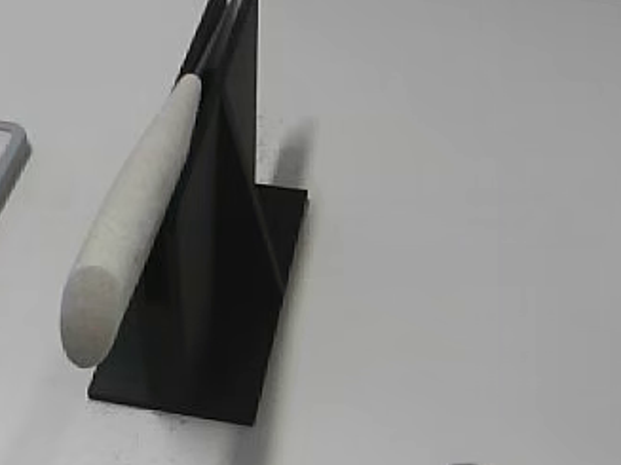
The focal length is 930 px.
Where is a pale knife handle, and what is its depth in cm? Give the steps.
Pixel: (97, 293)
Opposite edges: (103, 207), (156, 229)
Span in the image = sqrt((156 - 103)^2 + (229 - 207)^2) = 57 px
Physical span: about 1.8 cm
Distance from the camera = focal length * physical span / span in the image = 930 * 1.8 / 57 = 29.4 cm
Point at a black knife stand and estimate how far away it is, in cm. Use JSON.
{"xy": [198, 329], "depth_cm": 41.5}
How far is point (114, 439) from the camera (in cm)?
41.7
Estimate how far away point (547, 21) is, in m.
0.609
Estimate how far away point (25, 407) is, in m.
0.429
